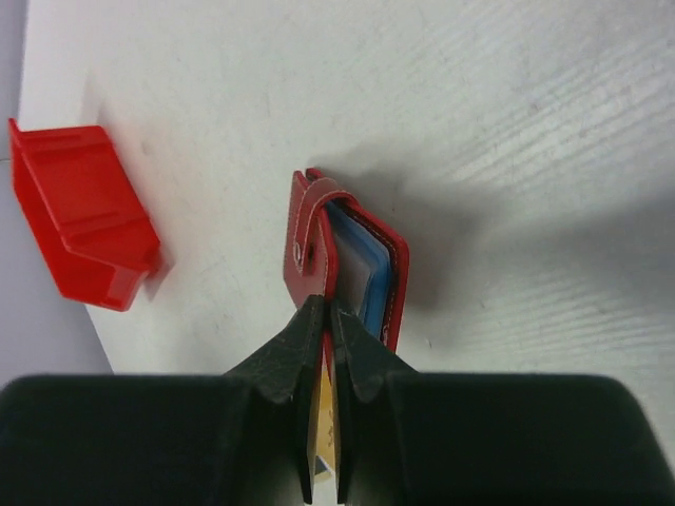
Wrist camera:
fingertips to the red bin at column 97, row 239 along approach axis: 17 centimetres.
the red bin left-right relation to gripper: Left.
